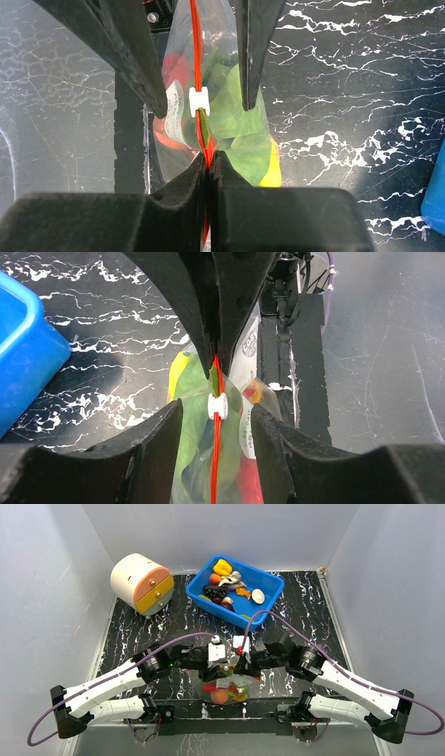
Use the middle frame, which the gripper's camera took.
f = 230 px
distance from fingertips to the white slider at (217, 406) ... 0.6in
